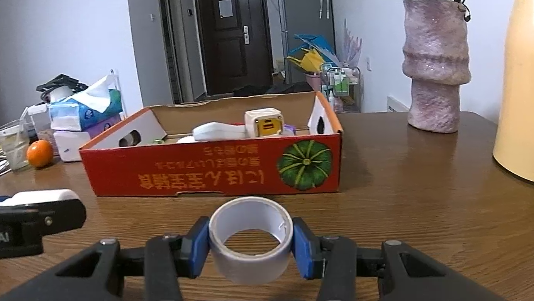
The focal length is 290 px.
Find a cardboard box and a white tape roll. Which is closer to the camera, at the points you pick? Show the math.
Cardboard box: pixel (124, 163), depth ~ 32.4 cm
White tape roll: pixel (249, 212), depth ~ 14.6 cm
Depths: 14.6 < 32.4
Closer: white tape roll
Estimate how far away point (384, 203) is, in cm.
27.8
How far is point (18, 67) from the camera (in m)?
2.587
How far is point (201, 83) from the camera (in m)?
4.659
